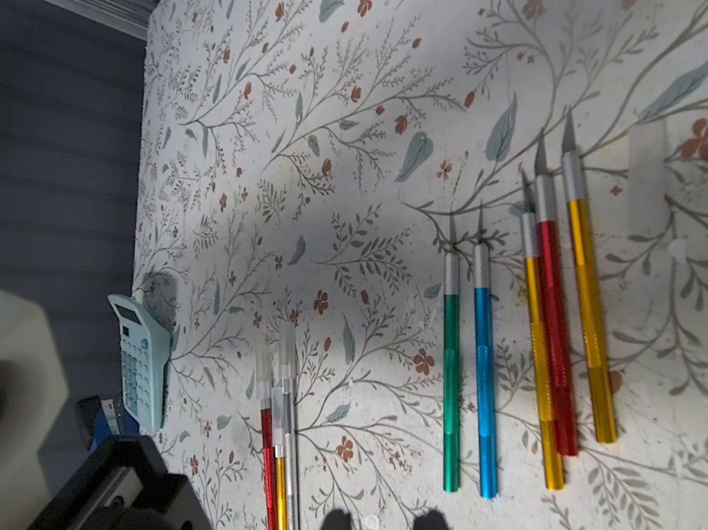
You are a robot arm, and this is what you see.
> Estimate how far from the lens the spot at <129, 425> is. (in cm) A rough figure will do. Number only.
62
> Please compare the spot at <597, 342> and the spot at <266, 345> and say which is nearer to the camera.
spot at <597, 342>
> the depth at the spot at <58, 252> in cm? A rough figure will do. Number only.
69
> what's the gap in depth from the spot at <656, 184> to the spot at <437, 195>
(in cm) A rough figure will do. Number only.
9
